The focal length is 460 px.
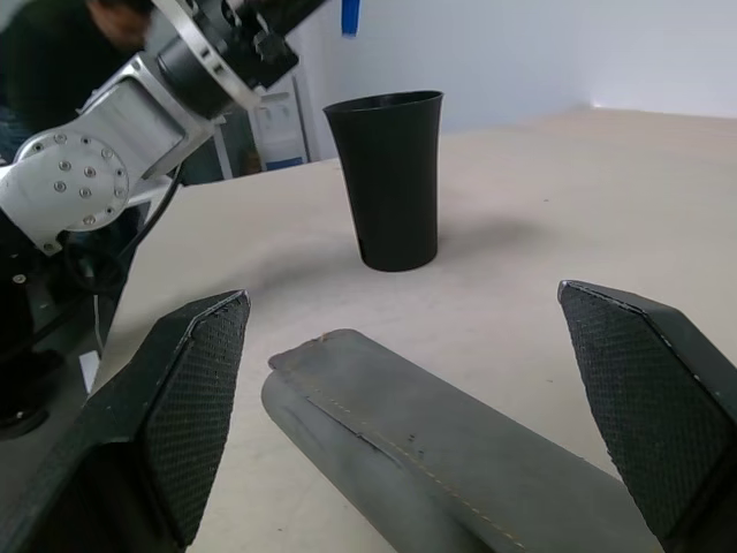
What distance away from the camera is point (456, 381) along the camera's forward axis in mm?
223

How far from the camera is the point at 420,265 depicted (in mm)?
348

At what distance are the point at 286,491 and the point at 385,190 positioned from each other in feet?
0.67

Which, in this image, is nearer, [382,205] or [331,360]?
[331,360]

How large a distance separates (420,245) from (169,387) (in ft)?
0.95

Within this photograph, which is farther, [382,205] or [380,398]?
[382,205]

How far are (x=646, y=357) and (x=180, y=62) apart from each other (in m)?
0.28

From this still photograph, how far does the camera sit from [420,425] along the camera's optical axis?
168 mm

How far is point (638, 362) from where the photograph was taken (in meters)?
0.07

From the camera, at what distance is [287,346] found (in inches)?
10.81

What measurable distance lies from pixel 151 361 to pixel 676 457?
3.04 inches

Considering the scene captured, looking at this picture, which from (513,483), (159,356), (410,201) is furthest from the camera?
(410,201)

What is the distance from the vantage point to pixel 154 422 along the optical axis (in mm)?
59

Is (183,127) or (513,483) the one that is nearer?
(513,483)

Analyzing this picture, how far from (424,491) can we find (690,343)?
0.10 m

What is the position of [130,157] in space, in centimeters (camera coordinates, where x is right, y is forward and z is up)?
(-14.1, 27.3, 7.1)

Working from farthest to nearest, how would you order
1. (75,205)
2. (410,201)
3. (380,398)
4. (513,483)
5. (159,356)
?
1. (410,201)
2. (75,205)
3. (380,398)
4. (513,483)
5. (159,356)

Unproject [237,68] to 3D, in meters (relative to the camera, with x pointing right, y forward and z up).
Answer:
(-0.073, 0.261, 0.119)

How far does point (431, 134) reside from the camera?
313 mm

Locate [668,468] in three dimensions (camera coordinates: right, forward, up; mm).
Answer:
(45, 67, -29)

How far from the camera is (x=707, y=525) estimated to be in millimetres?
61

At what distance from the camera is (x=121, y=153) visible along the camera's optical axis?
0.27m

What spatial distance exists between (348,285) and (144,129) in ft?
0.55
